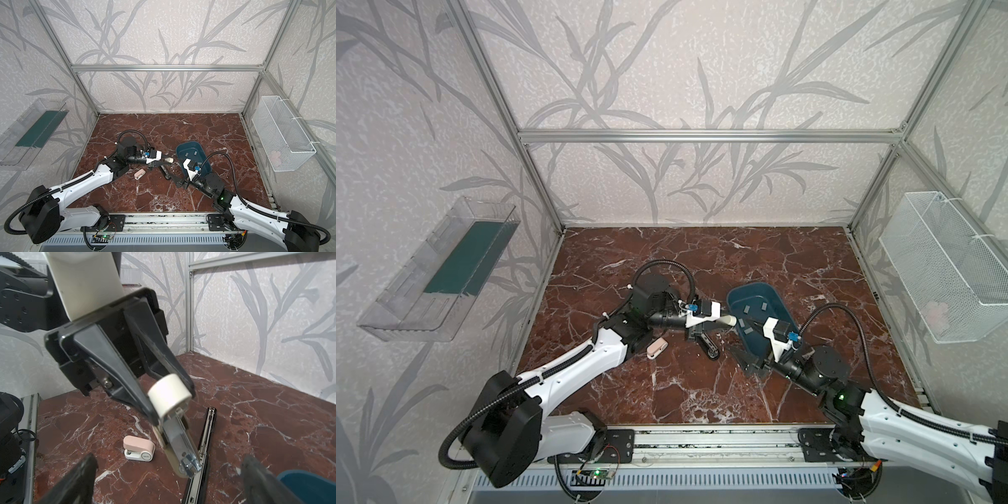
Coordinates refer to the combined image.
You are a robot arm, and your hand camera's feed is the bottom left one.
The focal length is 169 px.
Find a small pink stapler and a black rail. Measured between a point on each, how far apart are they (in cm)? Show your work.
Small pink stapler: at (138, 447), depth ≈ 34.5 cm
Black rail: at (204, 441), depth ≈ 35.6 cm
Difference in the image plane ≈ 13.8 cm
Depth difference = 35.6 - 34.5 = 1.1 cm
Total distance = sqrt(difference in the image plane^2 + depth difference^2) = sqrt(13.8^2 + 1.1^2) = 13.8 cm
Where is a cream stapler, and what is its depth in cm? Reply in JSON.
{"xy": [170, 396], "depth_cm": 9.2}
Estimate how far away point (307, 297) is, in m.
0.499
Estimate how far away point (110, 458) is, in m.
0.366
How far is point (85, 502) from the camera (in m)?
0.082
